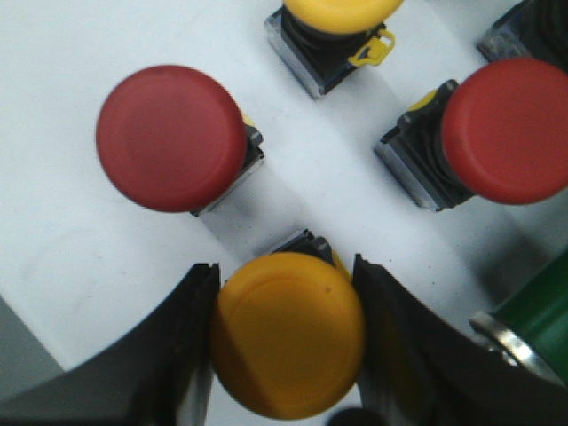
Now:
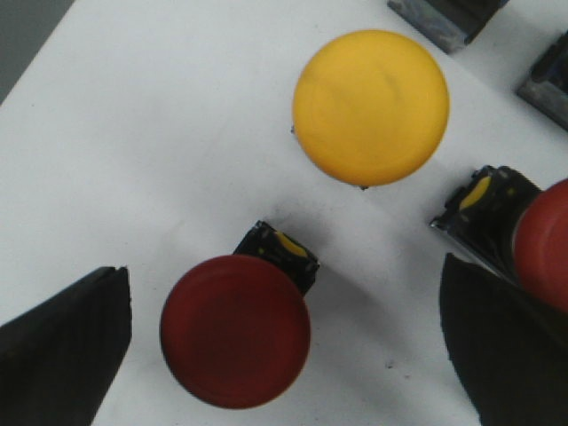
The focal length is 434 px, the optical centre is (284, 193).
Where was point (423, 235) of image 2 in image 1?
[367, 159]
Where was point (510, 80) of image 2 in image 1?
[472, 35]
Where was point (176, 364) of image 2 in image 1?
[107, 155]
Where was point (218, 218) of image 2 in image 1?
hidden
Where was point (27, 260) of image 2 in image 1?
out of view
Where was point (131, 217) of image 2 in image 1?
[89, 82]
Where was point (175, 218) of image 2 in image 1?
hidden
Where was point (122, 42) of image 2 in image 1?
out of view
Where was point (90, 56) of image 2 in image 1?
out of view
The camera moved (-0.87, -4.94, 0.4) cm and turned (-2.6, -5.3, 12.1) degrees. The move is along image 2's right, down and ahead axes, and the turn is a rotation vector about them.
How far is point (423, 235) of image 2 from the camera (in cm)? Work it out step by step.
Same point in image 1: (367, 159)
Lens distortion: small
With the camera's turn undone = (367, 159) rotated by (2.6, 5.3, -12.1) degrees = (398, 117)
Parallax in y = 117 - 235 = -118 px
Pixels from centre = 117 - 193 = -76 px
Depth = (focal length * move down - pixels from centre * move ahead) / parallax = (434 * (-4.94) - (-76) * 0.4) / (-118) = (-2143.96 - (-30.4)) / (-118) = -2113.56 / (-118) = 17.9 cm
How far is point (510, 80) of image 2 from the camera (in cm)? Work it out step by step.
Same point in image 1: (472, 35)
Lens distortion: small
With the camera's turn undone = (472, 35) rotated by (2.6, 5.3, -12.1) degrees = (483, -38)
Parallax in y = -38 - 80 = -118 px
Pixels from centre = -38 - 193 = -231 px
Depth = (focal length * move down - pixels from centre * move ahead) / parallax = (434 * (-4.94) - (-231) * 0.4) / (-118) = (-2143.96 - (-92.4)) / (-118) = -2051.56 / (-118) = 17.4 cm
